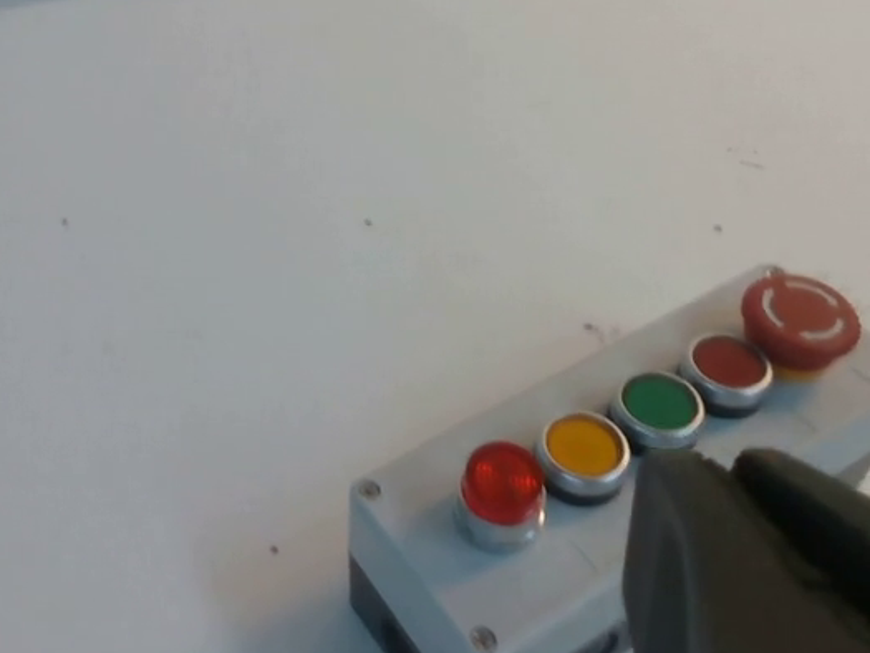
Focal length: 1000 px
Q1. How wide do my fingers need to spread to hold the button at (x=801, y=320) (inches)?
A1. roughly 1.5 in

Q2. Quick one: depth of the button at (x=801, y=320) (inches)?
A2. 13.7 in.

